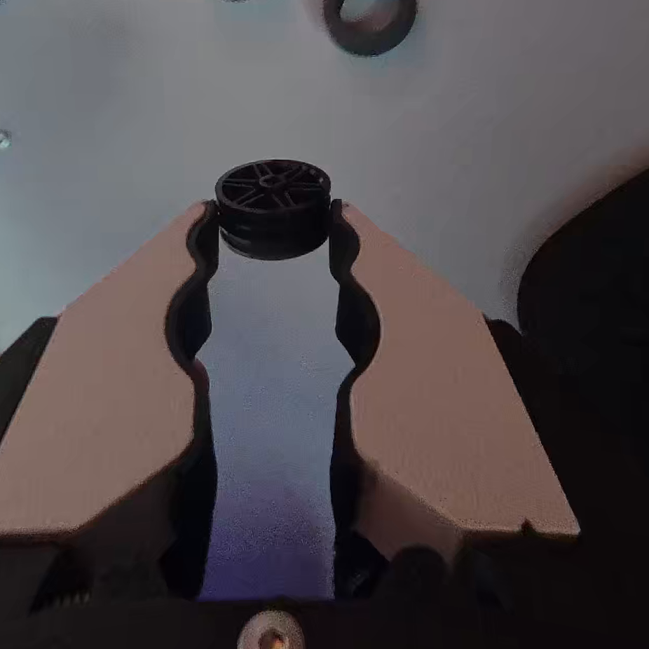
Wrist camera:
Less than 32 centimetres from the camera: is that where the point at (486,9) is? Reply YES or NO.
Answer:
YES
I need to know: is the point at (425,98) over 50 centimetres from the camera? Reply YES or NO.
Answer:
NO
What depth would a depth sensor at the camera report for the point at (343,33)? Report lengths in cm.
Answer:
24.9 centimetres
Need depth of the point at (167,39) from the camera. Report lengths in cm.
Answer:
28.0 centimetres
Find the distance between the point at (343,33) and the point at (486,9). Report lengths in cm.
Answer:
6.5 centimetres
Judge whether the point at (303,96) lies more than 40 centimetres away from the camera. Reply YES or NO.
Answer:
NO
